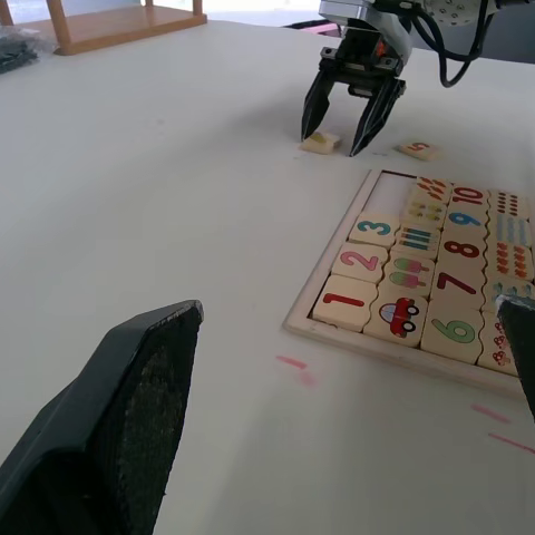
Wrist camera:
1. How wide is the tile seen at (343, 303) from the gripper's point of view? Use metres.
0.027
